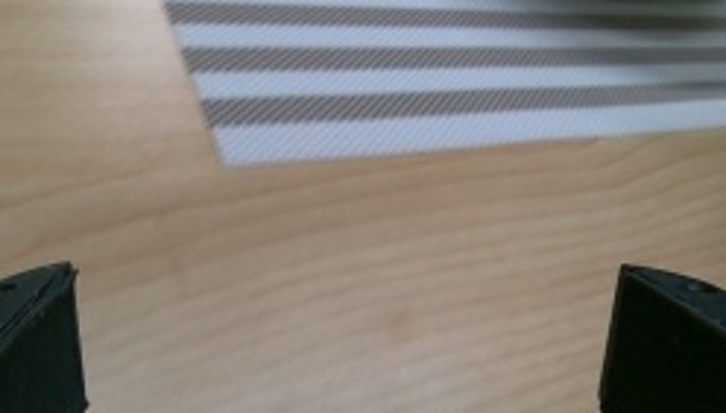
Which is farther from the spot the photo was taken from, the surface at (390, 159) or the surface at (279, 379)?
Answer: the surface at (390, 159)
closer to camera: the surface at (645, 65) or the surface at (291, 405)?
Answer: the surface at (291, 405)
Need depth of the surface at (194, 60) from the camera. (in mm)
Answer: 192 mm
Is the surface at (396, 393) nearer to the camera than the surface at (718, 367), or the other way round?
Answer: the surface at (718, 367)
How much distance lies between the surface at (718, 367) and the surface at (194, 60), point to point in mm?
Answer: 159 mm
